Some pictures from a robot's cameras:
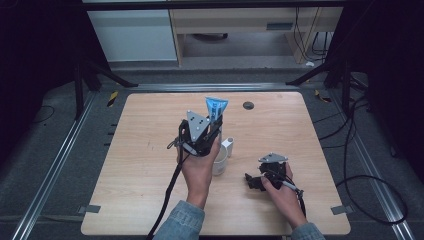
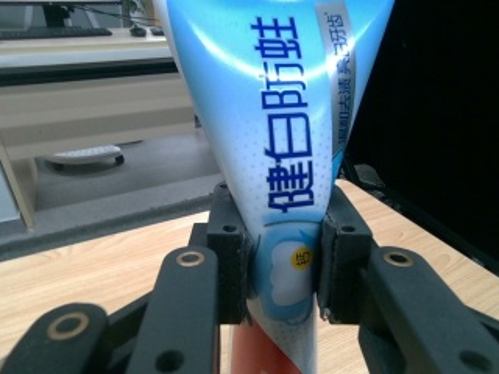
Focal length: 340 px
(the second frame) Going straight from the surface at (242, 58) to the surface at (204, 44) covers 0.9 cm.
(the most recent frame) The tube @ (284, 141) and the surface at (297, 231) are 2.3 cm apart.
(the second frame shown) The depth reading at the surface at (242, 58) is 7.7 cm.
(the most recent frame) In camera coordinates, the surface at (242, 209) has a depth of 8.5 cm.
